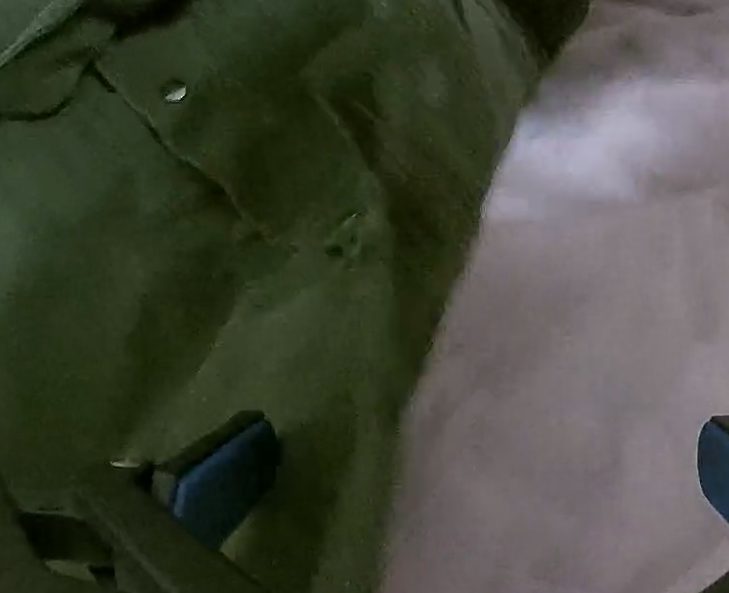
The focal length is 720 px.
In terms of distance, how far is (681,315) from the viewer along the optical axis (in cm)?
22.9

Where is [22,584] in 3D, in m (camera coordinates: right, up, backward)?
(-0.038, -0.031, -0.068)

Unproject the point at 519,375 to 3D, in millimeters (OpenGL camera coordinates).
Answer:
(47, -25, -218)

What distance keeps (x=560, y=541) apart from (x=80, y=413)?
15.2 centimetres

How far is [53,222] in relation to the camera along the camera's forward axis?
256mm

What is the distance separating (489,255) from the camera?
0.242m

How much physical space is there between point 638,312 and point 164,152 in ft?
0.622

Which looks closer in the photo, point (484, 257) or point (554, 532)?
point (554, 532)

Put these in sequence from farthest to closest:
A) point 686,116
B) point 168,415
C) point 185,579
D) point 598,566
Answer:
point 686,116 → point 168,415 → point 598,566 → point 185,579

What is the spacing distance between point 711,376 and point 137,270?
0.199m

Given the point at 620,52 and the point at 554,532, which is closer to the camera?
the point at 554,532

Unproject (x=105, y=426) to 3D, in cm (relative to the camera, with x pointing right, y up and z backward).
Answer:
(-8.3, -4.2, -21.8)

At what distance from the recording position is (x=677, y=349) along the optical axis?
0.222 m

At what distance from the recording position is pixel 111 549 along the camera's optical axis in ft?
0.272

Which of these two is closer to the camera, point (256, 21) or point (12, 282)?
point (12, 282)

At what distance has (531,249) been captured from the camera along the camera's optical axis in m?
0.243

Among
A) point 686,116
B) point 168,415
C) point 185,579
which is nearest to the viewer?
point 185,579

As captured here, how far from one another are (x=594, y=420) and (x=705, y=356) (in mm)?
48

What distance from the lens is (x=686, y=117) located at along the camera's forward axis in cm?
27.7

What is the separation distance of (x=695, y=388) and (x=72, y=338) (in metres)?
0.207

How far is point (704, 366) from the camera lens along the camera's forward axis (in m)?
0.219

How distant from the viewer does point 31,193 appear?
26.2 centimetres

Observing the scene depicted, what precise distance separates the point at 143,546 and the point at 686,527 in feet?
0.553
